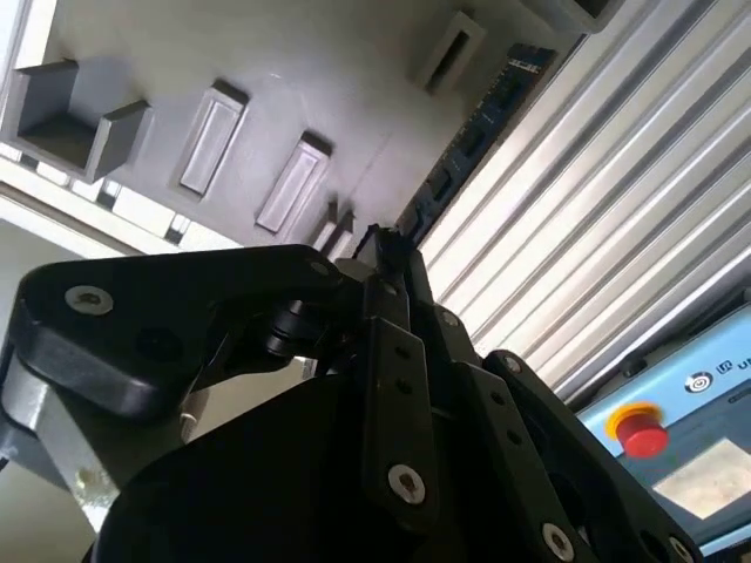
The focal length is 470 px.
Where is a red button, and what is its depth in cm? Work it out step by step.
Location: (642, 436)
Edges: (633, 415), (653, 455)
Size in the image = √((653 - 633)² + (455 - 415)²) = 45 px
Physical size ≈ 2.9 cm
Distance = focal length · physical size / size in the image = 470 · 2.9 / 45 = 30.3 cm
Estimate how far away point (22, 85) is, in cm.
18.5
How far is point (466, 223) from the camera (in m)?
0.271
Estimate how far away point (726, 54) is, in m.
0.229
